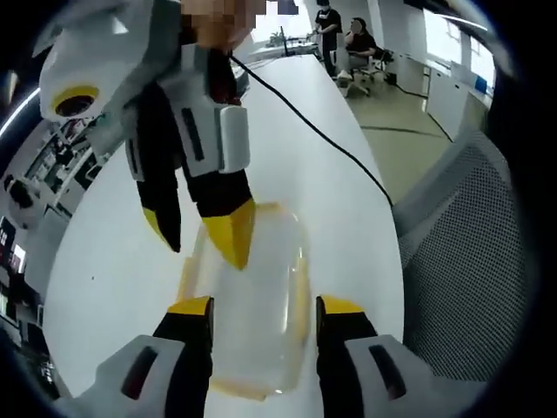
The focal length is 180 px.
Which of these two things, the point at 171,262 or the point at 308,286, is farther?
the point at 171,262

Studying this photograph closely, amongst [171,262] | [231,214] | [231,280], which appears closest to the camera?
[231,214]

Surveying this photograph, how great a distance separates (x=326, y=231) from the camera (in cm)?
23.6

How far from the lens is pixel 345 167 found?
0.968 feet

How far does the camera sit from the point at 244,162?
8.5 cm

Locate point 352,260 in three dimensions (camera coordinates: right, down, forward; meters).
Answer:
(0.096, 0.060, 0.205)

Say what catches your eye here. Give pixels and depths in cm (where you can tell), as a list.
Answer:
- round white tabletop (339, 200): 25.9 cm
- clear rectangular plastic food container (251, 296)

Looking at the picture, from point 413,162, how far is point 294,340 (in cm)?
181.5

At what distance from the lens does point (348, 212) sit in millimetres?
245

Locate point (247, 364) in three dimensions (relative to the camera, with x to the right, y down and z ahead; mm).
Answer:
(-30, 173, 155)

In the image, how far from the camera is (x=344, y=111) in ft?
1.36

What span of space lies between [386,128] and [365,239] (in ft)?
6.80

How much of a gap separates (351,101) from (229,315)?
280.6 centimetres

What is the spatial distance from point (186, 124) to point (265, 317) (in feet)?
0.66

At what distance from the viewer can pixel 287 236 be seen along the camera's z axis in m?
0.24

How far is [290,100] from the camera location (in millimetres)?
504

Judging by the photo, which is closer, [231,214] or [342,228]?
[231,214]

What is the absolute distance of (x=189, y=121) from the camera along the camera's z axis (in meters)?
0.07
